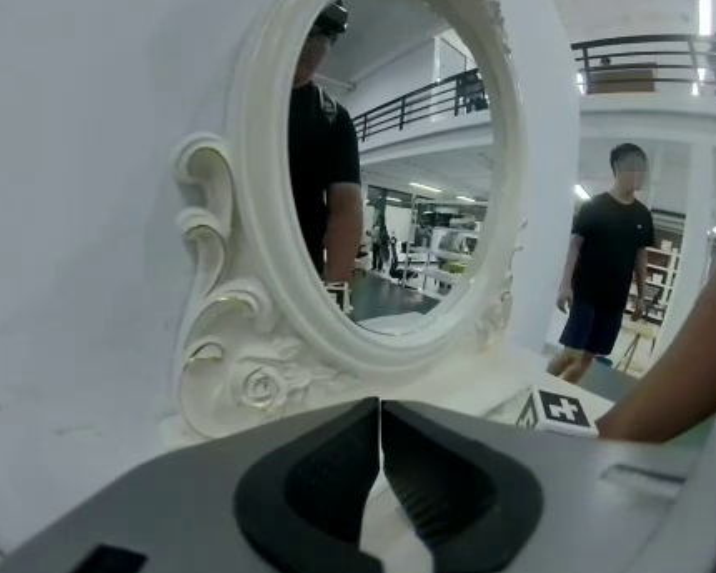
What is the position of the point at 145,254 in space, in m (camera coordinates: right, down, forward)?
(-0.205, -0.029, 0.203)

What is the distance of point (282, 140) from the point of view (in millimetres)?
198

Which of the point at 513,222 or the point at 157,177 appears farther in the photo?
the point at 513,222

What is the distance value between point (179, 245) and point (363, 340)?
0.233 m

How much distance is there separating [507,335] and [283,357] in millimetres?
574

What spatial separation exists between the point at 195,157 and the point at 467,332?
1.638 feet

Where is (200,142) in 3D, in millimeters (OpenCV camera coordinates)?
(-127, -113, 166)

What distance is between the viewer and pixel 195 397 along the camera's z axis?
0.725 feet

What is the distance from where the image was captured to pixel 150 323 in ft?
0.717

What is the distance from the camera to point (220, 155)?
17.4cm

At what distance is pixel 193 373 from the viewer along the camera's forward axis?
0.709 feet

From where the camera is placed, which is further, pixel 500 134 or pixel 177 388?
pixel 500 134

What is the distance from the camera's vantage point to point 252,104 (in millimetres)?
175

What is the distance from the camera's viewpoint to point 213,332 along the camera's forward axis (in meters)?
0.225

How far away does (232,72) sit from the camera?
0.620 feet

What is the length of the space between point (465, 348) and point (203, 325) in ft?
1.568
